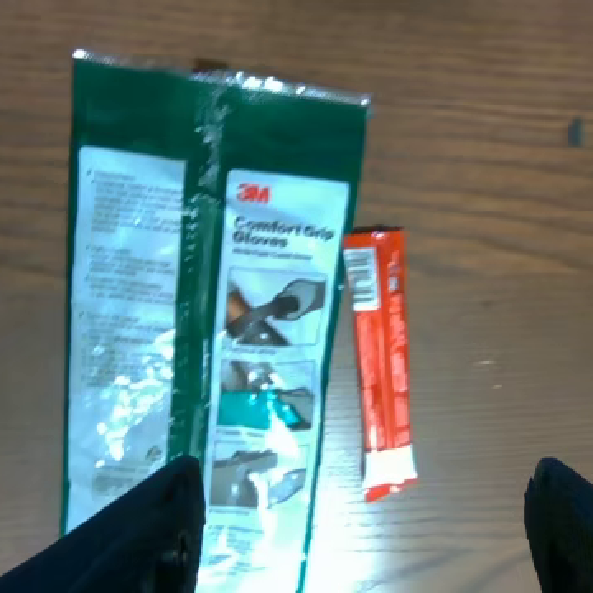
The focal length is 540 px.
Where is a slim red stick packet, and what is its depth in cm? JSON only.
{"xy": [374, 247], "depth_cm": 28.5}
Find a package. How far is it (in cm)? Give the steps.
Position in the image: (216, 162)
Edges: (69, 311), (330, 347)
Apparent size = √((330 - 69)² + (347 - 311)²) = 263 px
Real size ≈ 13.2 cm
Depth = focal length × real size / apparent size = 540 × 13.2 / 263 = 27.1 cm
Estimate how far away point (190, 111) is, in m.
0.256
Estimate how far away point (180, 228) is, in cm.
25.9
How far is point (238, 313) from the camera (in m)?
0.269
